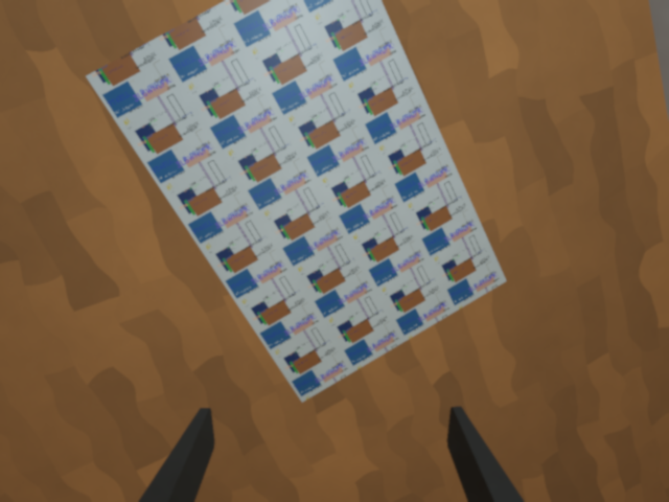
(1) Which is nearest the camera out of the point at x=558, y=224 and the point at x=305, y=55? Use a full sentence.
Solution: When the point at x=558, y=224 and the point at x=305, y=55 are compared by distance to the camera, the closer is the point at x=305, y=55.
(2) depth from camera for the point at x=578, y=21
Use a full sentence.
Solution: From the viewpoint of this photo, the point at x=578, y=21 is 30.3 cm away.
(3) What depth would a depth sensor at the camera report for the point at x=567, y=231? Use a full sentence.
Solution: Looking through the camera, the point at x=567, y=231 is about 33.7 cm away.
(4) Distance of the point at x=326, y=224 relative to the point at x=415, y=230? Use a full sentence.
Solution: The actual distance between the point at x=415, y=230 and the point at x=326, y=224 is close to 7.5 cm.
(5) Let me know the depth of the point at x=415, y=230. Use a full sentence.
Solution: The distance between the lens and the point at x=415, y=230 is 31.5 cm.
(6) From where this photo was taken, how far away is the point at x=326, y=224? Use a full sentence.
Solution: From the lens, the point at x=326, y=224 is about 30.3 cm away.
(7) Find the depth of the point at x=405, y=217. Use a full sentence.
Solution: The picture puts the point at x=405, y=217 at a depth of 31.2 cm.
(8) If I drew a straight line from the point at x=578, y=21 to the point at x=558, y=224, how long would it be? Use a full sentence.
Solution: Going straight from the point at x=578, y=21 to the point at x=558, y=224 covers 16.4 cm.
